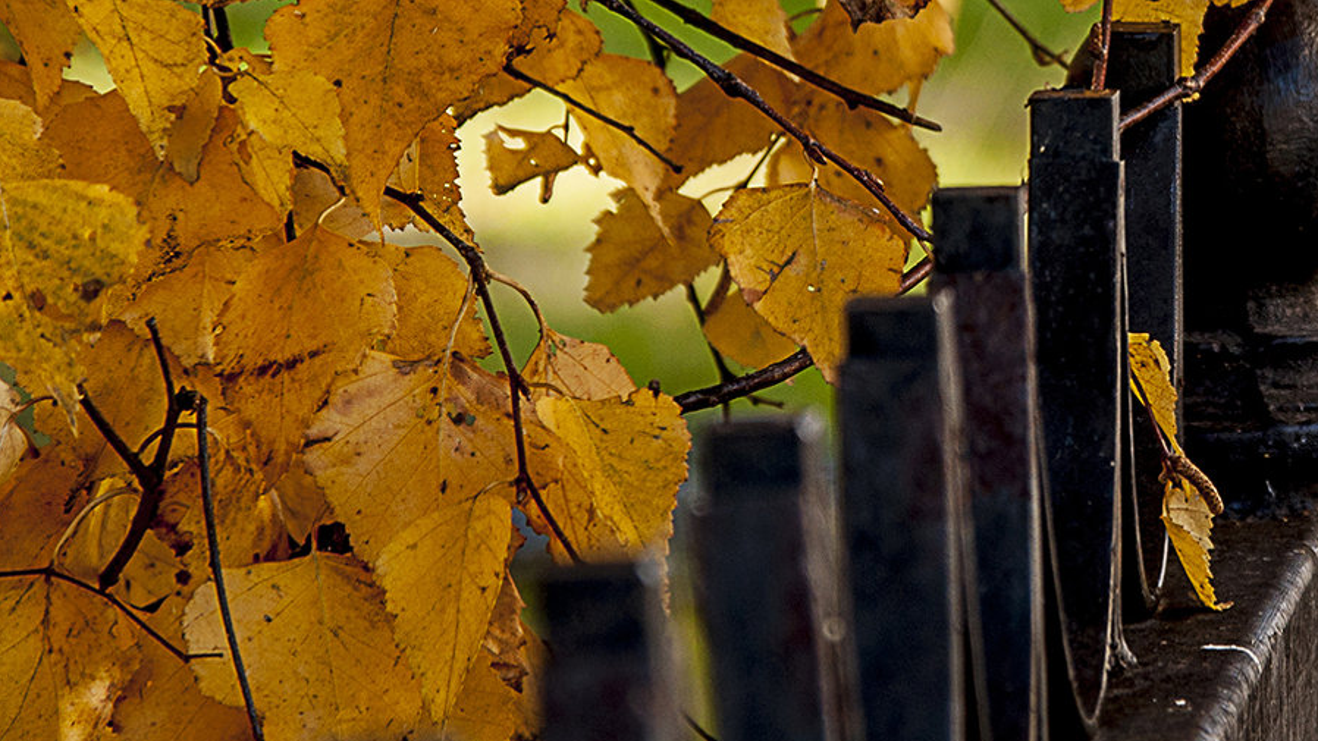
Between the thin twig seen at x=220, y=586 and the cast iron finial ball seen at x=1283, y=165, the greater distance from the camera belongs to the cast iron finial ball.
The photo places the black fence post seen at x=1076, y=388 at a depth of 56.0 cm.
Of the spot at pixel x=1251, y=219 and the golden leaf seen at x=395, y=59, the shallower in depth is the golden leaf seen at x=395, y=59.
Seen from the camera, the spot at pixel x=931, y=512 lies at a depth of 45.6 cm.
